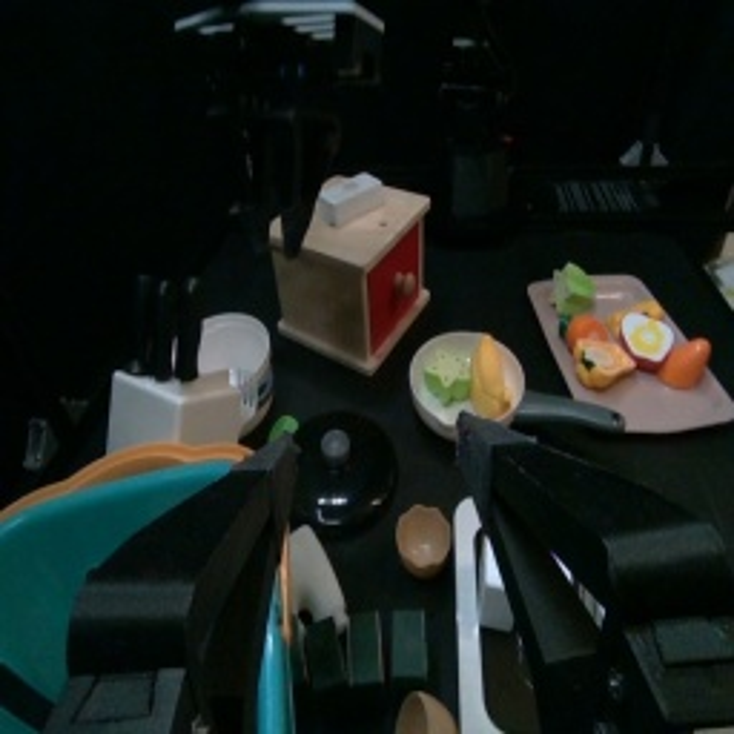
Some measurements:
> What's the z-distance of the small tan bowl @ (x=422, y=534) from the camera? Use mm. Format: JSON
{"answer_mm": 359}
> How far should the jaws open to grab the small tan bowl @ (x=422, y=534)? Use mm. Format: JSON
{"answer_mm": 42}
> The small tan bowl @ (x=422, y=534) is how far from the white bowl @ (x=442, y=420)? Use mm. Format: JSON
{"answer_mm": 95}
